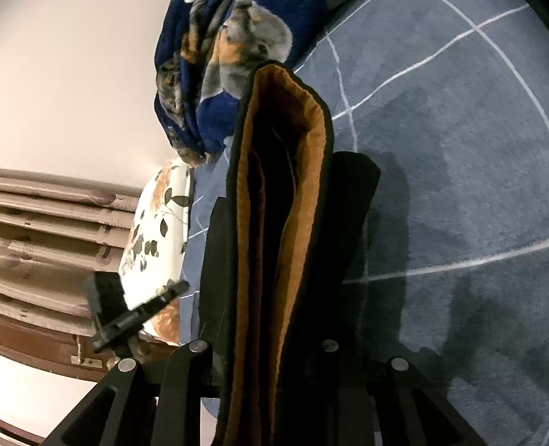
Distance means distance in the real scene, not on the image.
Q1. What's the spatial distance between the point at (377, 218) and the point at (373, 287)? Say it as you would aloud.
A1. thirty-nine millimetres

Q2. What's the length of the vector from the point at (142, 67) to the point at (372, 273)? Say it as you would aloud.
A2. six hundred twenty-five millimetres

Q3. Tell me if the point at (140, 100) is nearer to the camera than 1300 millimetres. True or false?
A3. true

